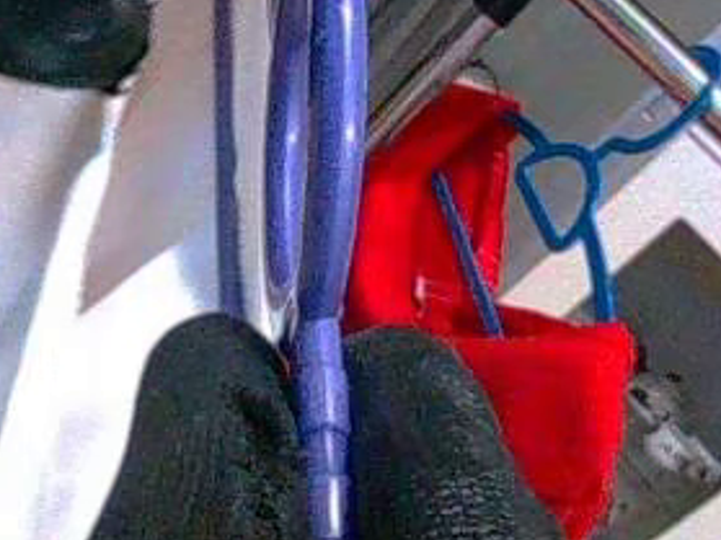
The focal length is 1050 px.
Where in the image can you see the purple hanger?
[326, 78]

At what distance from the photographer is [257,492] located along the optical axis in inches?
2.60

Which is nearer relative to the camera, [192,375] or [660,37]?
[192,375]

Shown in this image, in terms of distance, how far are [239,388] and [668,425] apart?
114.0 cm

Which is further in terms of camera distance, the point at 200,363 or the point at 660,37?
the point at 660,37

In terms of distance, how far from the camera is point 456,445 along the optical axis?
74mm

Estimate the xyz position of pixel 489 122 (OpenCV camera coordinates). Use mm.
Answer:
(75, -87, 637)

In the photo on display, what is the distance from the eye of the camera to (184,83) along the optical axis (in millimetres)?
163

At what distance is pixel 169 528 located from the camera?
62 millimetres

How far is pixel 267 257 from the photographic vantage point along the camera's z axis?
0.11m

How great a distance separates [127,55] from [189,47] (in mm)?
11

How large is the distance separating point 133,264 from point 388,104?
1.523ft

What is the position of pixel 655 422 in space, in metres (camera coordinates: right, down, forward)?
(0.314, 0.166, 1.172)

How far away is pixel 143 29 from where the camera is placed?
6.08 inches

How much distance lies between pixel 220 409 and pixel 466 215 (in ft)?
1.85

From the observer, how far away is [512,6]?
1.979ft

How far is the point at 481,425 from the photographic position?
7.9 centimetres
